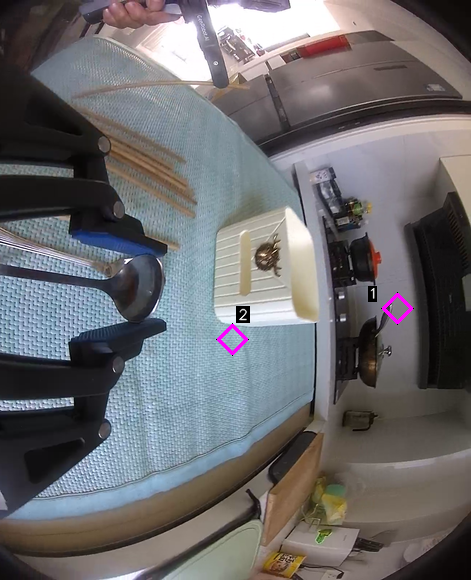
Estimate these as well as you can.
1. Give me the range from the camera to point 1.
36.7 inches.
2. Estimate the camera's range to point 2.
14.2 inches.
